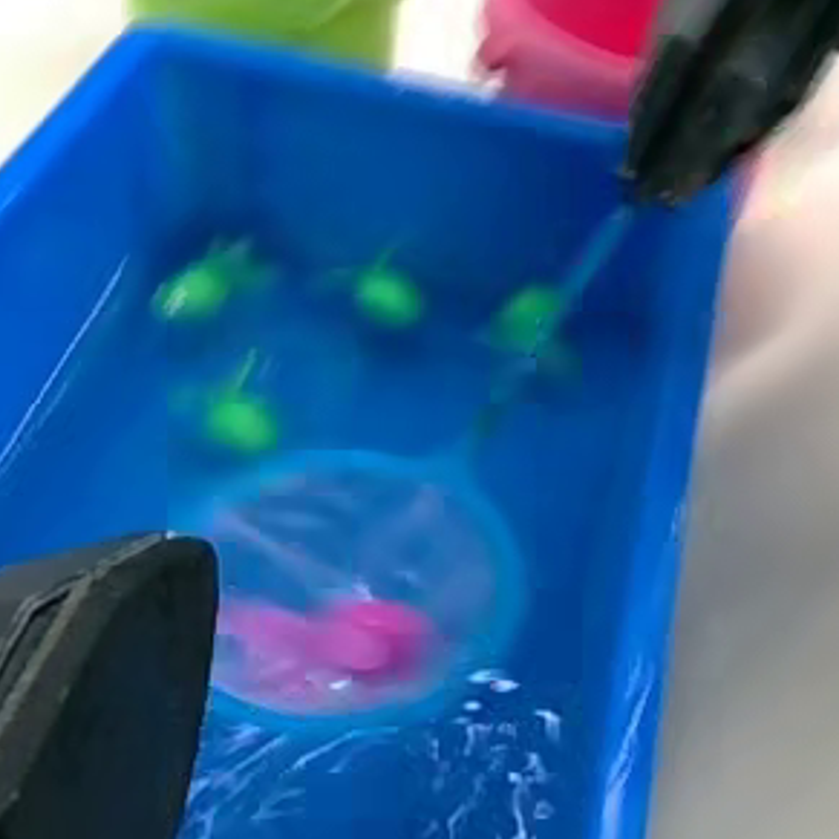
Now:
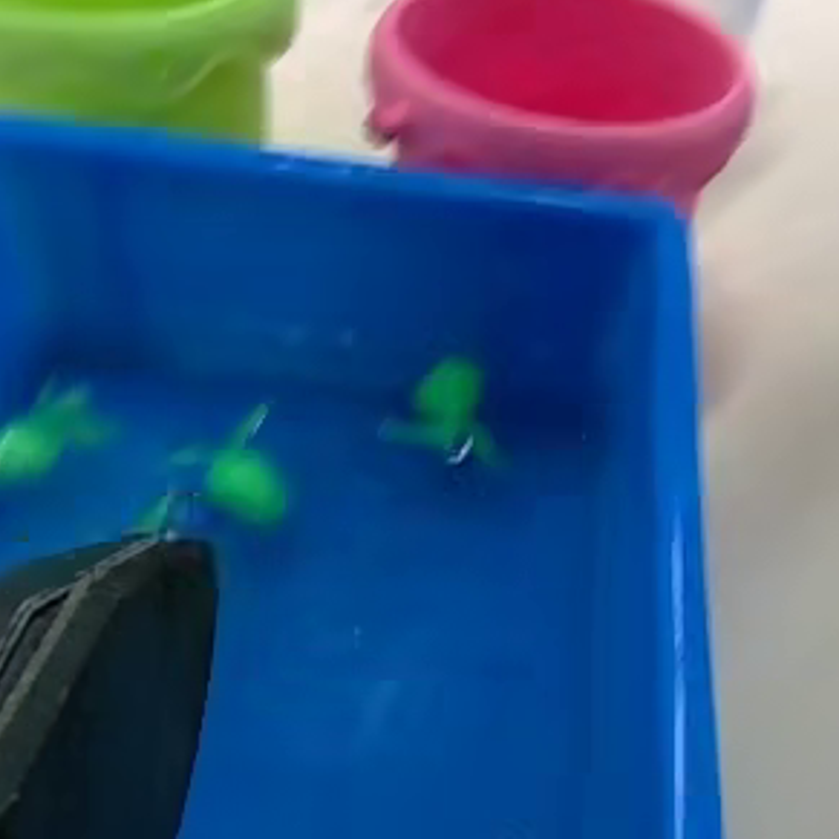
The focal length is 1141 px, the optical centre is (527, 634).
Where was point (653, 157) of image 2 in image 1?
hidden
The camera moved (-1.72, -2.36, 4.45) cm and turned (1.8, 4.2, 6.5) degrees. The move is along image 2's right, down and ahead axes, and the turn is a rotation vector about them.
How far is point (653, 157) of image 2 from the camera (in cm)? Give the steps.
Match in image 1: hidden, so can't triangulate
Depth by eye ≈ 28.9 cm
